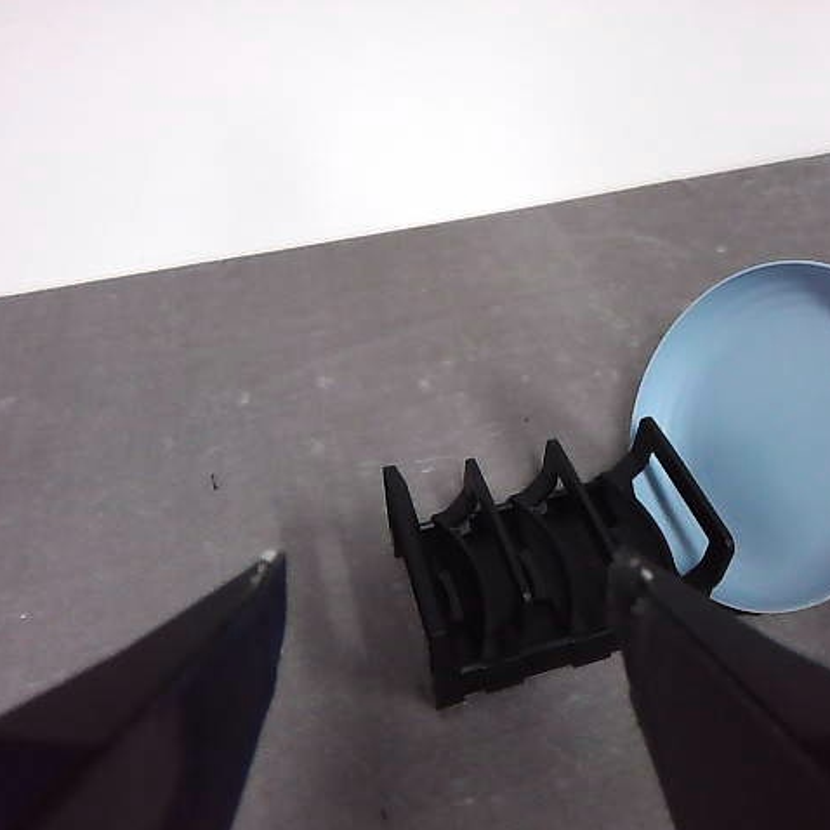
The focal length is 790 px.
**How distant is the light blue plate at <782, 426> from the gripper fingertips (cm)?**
39.4 cm

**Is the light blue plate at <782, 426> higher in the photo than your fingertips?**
yes

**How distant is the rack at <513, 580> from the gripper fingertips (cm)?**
30.6 cm

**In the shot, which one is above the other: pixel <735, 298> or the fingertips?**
pixel <735, 298>

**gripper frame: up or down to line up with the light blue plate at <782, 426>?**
down

